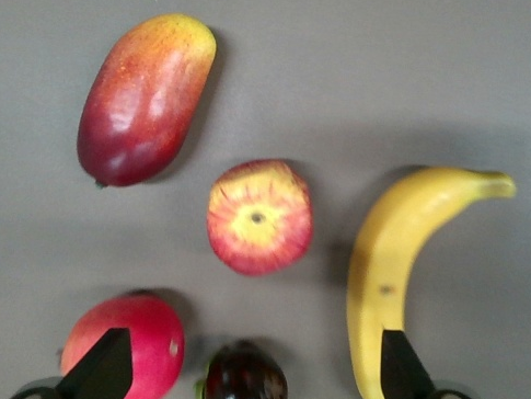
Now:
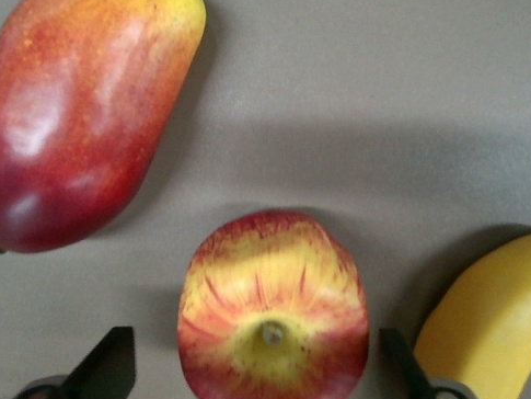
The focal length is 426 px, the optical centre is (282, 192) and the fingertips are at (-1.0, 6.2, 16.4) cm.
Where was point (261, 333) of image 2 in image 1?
[251, 217]
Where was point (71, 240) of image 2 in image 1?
[144, 178]
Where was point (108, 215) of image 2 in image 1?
[165, 163]
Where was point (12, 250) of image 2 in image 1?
[112, 184]
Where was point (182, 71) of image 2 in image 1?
[203, 78]
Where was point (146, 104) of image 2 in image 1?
[184, 98]
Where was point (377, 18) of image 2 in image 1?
[320, 38]
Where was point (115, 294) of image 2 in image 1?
[168, 215]
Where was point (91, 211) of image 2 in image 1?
[156, 159]
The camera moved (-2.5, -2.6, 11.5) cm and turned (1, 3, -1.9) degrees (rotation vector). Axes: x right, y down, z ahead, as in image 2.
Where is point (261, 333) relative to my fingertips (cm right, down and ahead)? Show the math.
Same point in image 1: (251, 217)
Lens distortion: small
Corrected for the turn = (251, 217) rotated by (-1, -3, 1.9) degrees = (227, 223)
Parallax in y = 223 - 333 = -110 px
Pixels from centre = 223 - 192 = 31 px
Depth = (focal length × move down - pixels from centre × move ahead) / parallax = (426 × (-2.6) - 31 × 11.5) / (-110) = (-1107.6 - 356.5) / (-110) = -1464.1 / (-110) = 13.3 cm
Right of the camera = (x - centre x) × depth / focal length = (261 - 282) × 13.3 / 426 = -0.7 cm
Down from the camera = (y - centre y) × depth / focal length = (333 - 192) × 13.3 / 426 = 4.4 cm
From the fingertips = (right, down, depth) - fingertips = (-0.7, 4.4, 13.3) - (-1.0, 6.2, 16.4) = (0.3, -1.8, -3.1) cm
Between the fingers? no
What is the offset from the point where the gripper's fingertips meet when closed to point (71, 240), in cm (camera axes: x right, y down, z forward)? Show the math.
Same point in image 1: (144, 178)
Lens distortion: small
Corrected for the turn = (144, 178) rotated by (-1, -3, 1.9) degrees = (119, 180)
Parallax in y = 180 - 240 = -60 px
Pixels from centre = 180 - 192 = -12 px
Depth = (focal length × move down - pixels from centre × move ahead) / parallax = (426 × (-2.6) - (-12) × 11.5) / (-60) = (-1107.6 - (-138)) / (-60) = -969.6 / (-60) = 16.2 cm
Right of the camera = (x - centre x) × depth / focal length = (71 - 282) × 16.2 / 426 = -8.0 cm
Down from the camera = (y - centre y) × depth / focal length = (240 - 192) × 16.2 / 426 = 1.8 cm
From the fingertips = (right, down, depth) - fingertips = (-8.0, 1.8, 16.2) - (-1.0, 6.2, 16.4) = (-7.0, -4.4, -0.2) cm
Between the fingers? no
